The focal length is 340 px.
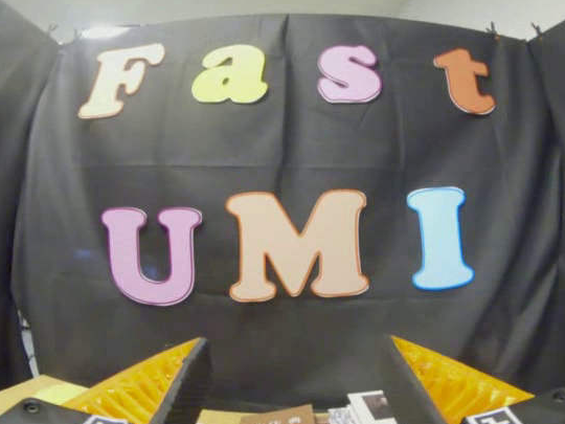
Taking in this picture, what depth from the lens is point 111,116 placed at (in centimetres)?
99.3

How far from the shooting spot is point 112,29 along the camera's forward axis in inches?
42.95

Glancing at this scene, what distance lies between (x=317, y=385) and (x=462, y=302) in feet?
1.559

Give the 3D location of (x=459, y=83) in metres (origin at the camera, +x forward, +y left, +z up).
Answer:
(0.994, -0.606, 0.511)

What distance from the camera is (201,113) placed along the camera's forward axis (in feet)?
3.229

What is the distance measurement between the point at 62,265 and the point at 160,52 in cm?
87.9

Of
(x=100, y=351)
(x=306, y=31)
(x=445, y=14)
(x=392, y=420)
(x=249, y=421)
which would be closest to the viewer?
(x=392, y=420)

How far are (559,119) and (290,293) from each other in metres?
1.112

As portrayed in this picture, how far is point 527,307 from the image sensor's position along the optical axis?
779mm

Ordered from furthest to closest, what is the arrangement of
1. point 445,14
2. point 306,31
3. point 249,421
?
point 445,14
point 306,31
point 249,421

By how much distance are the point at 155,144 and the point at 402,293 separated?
2.803 feet

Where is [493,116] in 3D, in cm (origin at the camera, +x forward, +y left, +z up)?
(95.8, -70.5, 36.9)

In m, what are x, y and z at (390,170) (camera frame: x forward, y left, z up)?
(0.931, -0.305, 0.136)

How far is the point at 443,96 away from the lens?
98.0 centimetres

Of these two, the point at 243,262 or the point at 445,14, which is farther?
the point at 445,14

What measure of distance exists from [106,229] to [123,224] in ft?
0.219

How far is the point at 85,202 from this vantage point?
93.6cm

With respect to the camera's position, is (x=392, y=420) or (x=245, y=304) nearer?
(x=392, y=420)

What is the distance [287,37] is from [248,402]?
1.317 meters

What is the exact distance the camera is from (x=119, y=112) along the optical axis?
3.267 ft

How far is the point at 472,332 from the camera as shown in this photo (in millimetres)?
787

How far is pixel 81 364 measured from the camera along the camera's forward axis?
82.7 cm

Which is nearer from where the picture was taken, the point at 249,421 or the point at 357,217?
the point at 249,421
